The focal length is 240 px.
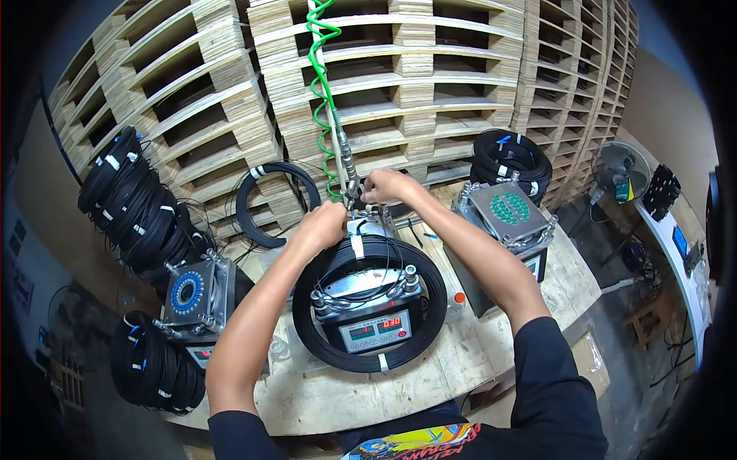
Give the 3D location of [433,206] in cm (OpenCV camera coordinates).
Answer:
(10.8, -3.1, 36.1)

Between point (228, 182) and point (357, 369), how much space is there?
826mm

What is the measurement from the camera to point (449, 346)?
56.1 centimetres

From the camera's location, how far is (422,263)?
0.43 meters

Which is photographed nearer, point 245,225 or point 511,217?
point 511,217

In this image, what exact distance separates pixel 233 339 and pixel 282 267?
0.12 metres

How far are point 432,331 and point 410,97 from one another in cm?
74.5

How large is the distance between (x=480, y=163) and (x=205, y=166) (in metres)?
1.01

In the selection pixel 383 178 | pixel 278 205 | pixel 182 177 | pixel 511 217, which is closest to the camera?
pixel 383 178

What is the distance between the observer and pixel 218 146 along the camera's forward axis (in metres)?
0.72

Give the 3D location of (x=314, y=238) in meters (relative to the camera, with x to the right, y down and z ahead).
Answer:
(-0.076, 0.019, 0.347)

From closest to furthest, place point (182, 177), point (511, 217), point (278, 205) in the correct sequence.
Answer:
point (511, 217) → point (182, 177) → point (278, 205)

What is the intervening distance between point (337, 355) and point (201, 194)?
823mm

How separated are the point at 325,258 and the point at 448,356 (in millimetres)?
440

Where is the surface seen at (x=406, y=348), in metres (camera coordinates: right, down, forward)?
(0.092, 0.268, 0.460)

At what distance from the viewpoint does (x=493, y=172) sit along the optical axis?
2.281 feet

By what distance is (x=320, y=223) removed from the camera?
37.5 centimetres

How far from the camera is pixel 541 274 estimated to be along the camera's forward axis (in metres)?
0.52

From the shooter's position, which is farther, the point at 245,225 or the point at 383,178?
the point at 245,225

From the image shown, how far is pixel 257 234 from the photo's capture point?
2.681 feet

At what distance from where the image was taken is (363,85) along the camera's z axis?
2.198 feet

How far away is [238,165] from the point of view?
33.52 inches
